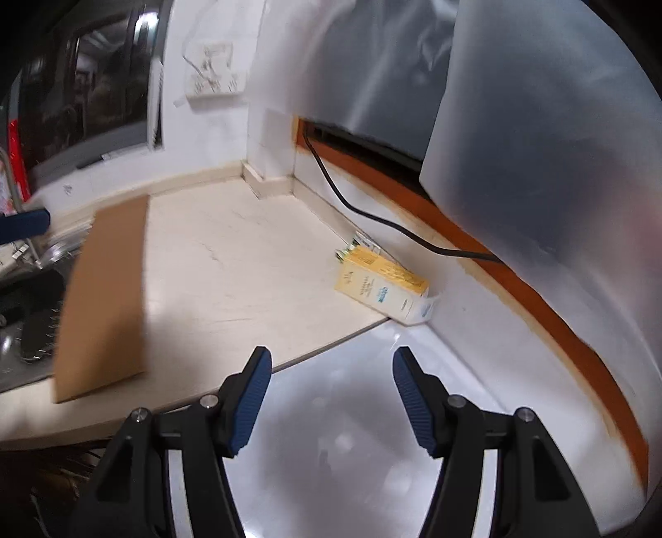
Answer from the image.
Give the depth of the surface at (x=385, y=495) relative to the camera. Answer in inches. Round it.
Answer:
7 inches
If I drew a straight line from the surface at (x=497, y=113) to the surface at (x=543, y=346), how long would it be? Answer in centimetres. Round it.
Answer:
23 centimetres
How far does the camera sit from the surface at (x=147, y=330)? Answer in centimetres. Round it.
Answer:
25 centimetres
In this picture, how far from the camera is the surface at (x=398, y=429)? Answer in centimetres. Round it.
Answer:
22 centimetres
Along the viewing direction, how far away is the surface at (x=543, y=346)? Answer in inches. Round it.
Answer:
8 inches
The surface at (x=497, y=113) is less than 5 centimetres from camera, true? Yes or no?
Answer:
no
